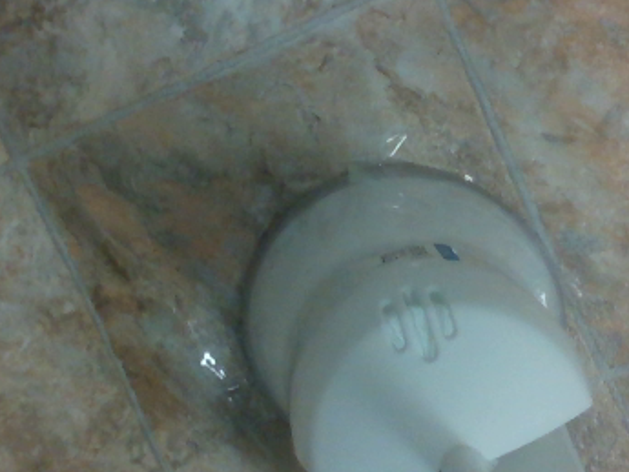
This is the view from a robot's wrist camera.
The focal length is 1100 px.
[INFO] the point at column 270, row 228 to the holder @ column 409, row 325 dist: 17.3 cm
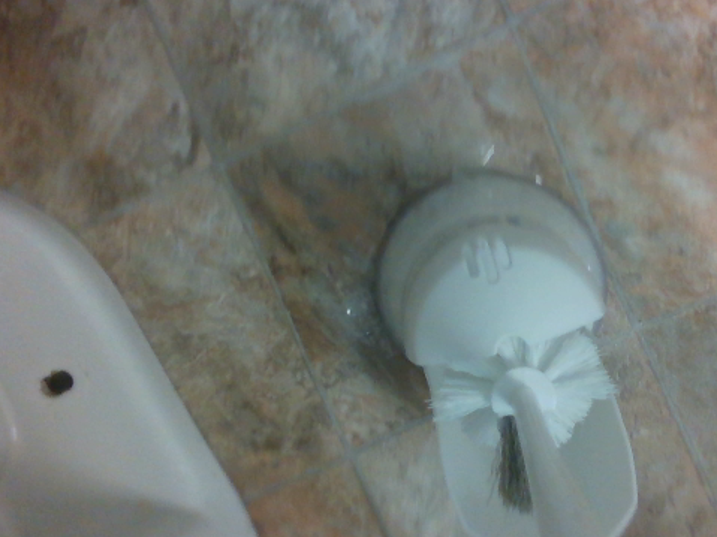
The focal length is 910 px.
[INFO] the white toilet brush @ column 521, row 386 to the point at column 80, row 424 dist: 33.1 cm
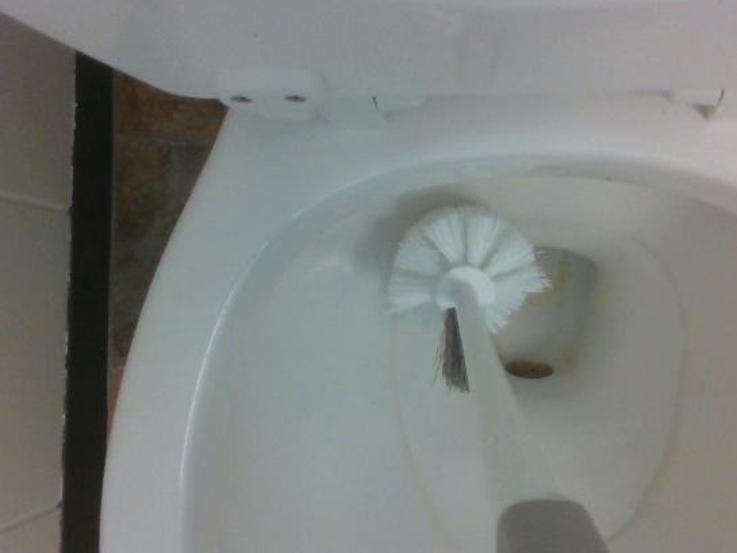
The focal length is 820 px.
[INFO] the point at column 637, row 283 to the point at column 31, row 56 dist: 46.9 cm
